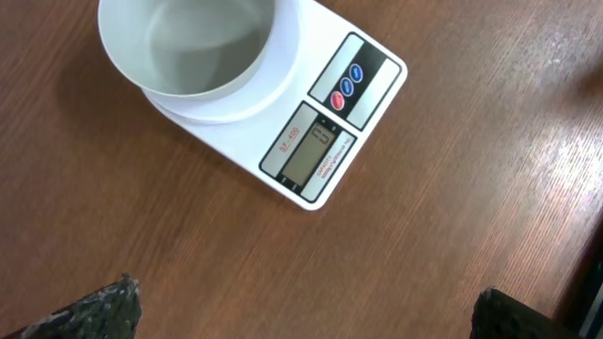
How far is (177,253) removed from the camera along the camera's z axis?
0.308m

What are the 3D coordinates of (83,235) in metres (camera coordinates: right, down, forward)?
(-0.188, 0.057, 0.312)

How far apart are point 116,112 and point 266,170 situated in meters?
0.150

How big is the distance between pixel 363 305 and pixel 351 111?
0.163 meters

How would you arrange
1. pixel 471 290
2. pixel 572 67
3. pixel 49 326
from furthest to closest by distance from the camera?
pixel 572 67
pixel 471 290
pixel 49 326

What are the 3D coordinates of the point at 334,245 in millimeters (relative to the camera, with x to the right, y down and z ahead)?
(28, 65, 305)

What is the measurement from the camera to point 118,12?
0.258m

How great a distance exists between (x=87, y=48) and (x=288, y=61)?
19.2 centimetres

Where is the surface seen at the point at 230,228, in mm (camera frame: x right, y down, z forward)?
(-61, 51, 310)

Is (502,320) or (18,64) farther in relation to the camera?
(18,64)

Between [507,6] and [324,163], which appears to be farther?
[507,6]

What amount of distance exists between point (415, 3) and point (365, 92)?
0.348 ft

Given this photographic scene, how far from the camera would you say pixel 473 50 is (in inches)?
12.82

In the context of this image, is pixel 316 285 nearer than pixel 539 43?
Yes

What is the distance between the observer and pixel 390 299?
11.74 inches

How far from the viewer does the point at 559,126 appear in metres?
0.315

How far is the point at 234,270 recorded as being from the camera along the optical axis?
1.000 ft

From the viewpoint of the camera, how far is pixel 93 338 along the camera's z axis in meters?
0.076

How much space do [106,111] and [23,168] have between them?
8.8 cm

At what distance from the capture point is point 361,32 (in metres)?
0.308

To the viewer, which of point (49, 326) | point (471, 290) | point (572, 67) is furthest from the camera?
point (572, 67)

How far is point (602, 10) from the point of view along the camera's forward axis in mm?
328

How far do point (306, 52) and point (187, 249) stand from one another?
19.5cm
